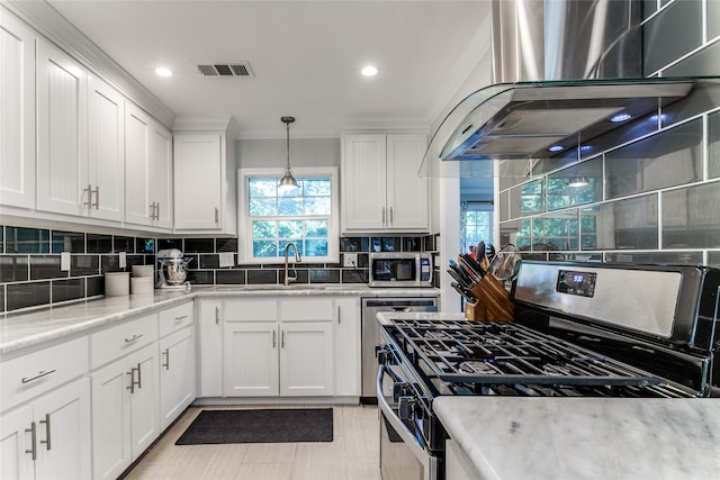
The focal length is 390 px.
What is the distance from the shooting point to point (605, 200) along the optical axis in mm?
1176

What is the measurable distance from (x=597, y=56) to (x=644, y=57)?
4.6 inches

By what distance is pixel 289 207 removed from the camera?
12.4 ft

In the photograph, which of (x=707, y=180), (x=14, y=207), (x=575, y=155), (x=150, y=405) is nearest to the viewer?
(x=707, y=180)

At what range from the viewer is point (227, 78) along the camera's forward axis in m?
2.55

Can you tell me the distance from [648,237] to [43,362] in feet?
6.77

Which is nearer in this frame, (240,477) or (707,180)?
(707,180)

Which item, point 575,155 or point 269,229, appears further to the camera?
point 269,229

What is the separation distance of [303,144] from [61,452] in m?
2.89

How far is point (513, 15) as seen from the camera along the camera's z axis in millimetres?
1209

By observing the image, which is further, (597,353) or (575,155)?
(575,155)

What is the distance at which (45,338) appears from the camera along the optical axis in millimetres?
1466

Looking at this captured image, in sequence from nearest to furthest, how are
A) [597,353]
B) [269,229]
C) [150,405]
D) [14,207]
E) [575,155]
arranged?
[597,353], [575,155], [14,207], [150,405], [269,229]

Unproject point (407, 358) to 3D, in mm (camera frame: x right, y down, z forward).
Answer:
(133, 328, 1072)

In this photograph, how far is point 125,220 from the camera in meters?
2.50

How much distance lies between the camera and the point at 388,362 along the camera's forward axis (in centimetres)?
138

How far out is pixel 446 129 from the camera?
1.25 m

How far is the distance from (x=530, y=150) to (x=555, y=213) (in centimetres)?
25

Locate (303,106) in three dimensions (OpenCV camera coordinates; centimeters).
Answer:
(-45, -106, 306)

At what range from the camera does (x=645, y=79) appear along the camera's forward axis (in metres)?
0.83

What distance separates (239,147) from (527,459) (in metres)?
3.71

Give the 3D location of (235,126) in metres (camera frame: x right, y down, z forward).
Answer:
(-1.12, -1.02, 3.47)

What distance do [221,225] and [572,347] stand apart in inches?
114
